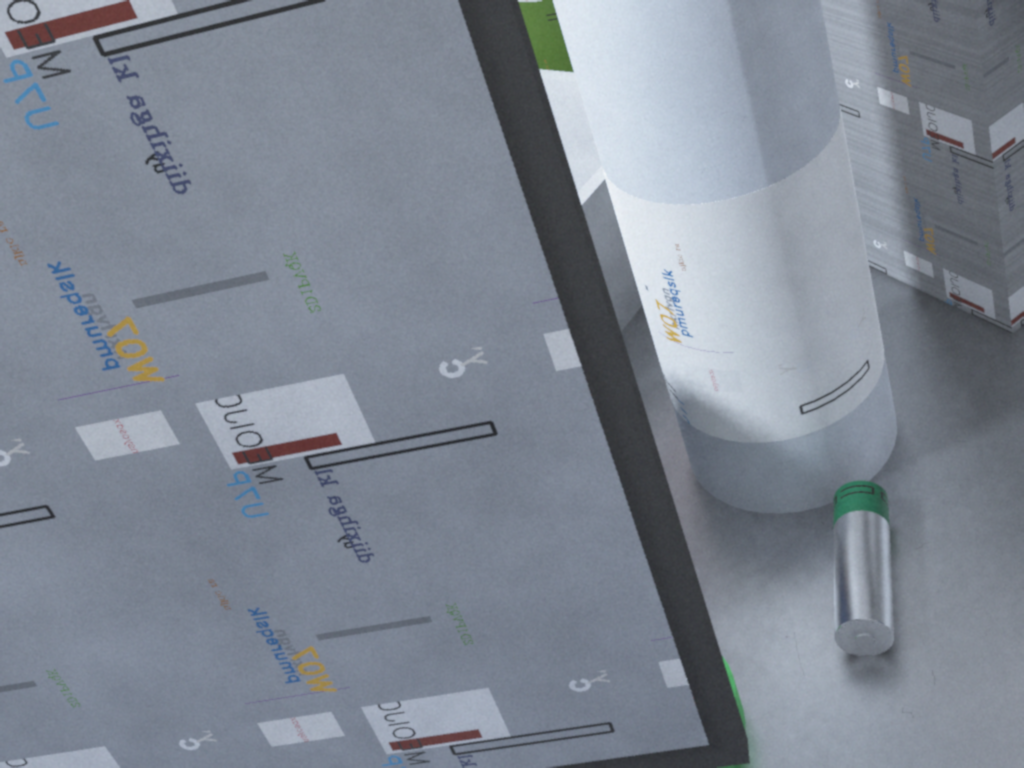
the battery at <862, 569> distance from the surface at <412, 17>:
35.6 cm
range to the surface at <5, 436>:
36.5 cm
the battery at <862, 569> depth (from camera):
58.8 cm
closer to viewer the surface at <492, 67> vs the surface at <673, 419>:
The surface at <492, 67>
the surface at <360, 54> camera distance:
29.8 cm
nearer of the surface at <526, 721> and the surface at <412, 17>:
The surface at <412, 17>
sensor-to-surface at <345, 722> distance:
42.8 cm
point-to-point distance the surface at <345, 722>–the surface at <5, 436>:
12.3 cm
